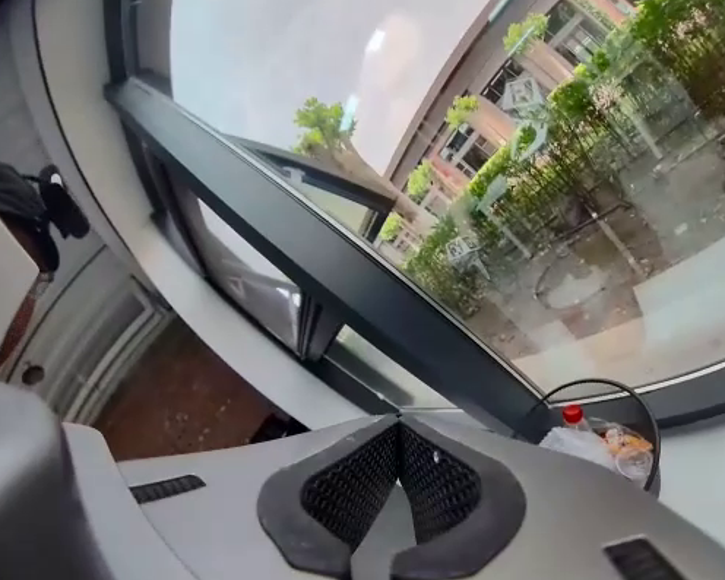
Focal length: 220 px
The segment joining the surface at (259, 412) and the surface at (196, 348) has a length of 79 centimetres.
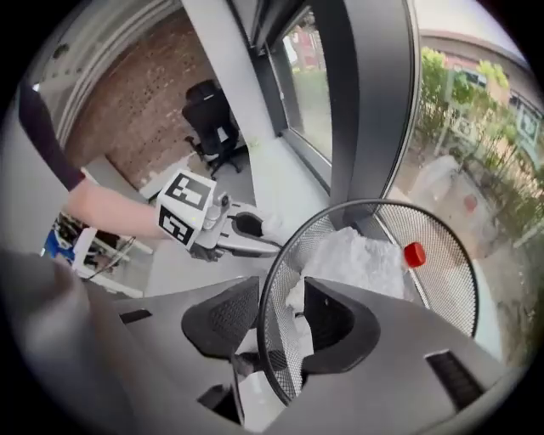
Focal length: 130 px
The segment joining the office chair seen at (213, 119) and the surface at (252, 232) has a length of 122 centimetres.
